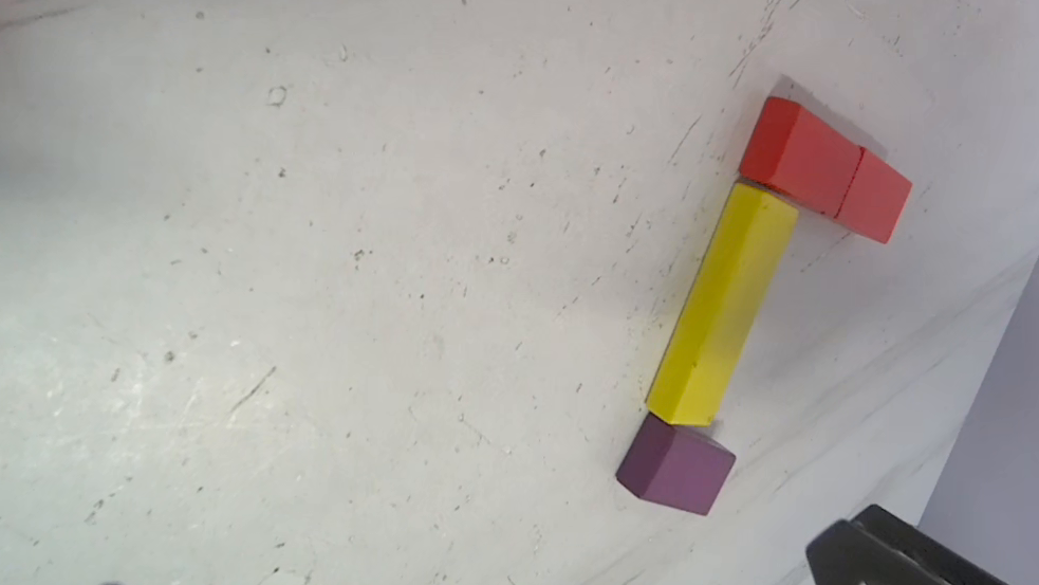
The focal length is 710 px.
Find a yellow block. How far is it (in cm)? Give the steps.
Position in the image: (753, 235)
Edges: (673, 424), (769, 194)
Apparent span = sqrt((769 - 673)^2 + (424 - 194)^2) = 249 px
Real span: about 8.9 cm
Distance = focal length * real span / apparent span = 710 * 8.9 / 249 = 25.4 cm
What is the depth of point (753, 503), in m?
0.38
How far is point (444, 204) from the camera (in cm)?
18.9
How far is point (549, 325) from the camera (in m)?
0.23
